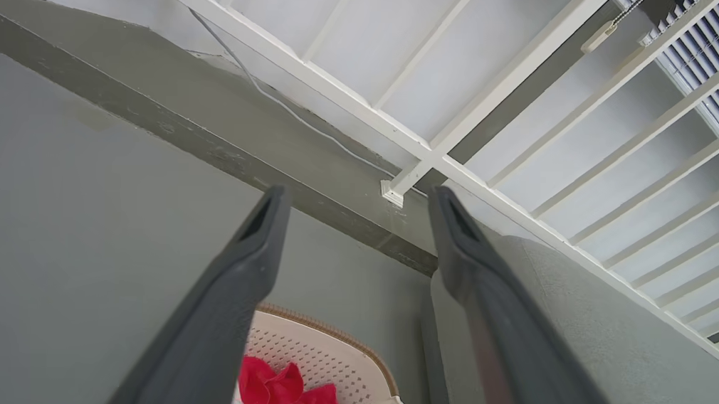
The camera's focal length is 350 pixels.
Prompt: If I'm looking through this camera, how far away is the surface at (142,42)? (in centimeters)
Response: Looking through the camera, the surface at (142,42) is about 71.7 cm away.

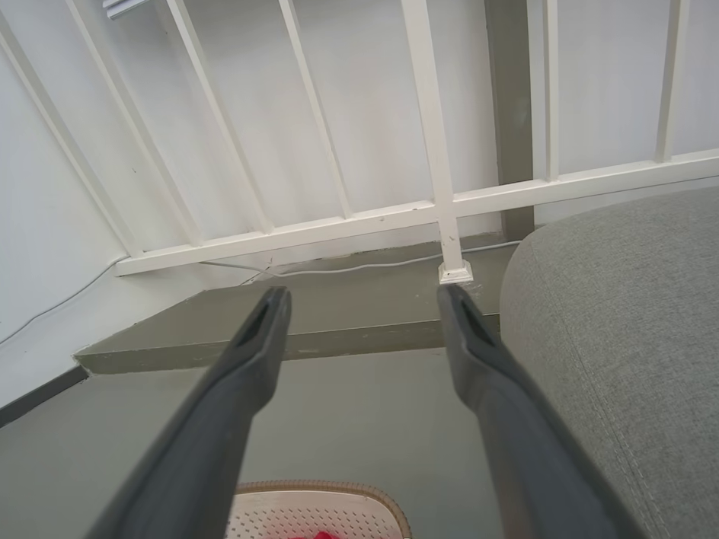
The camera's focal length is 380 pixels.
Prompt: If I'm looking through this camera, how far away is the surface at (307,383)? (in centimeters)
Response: Looking through the camera, the surface at (307,383) is about 75.5 cm away.

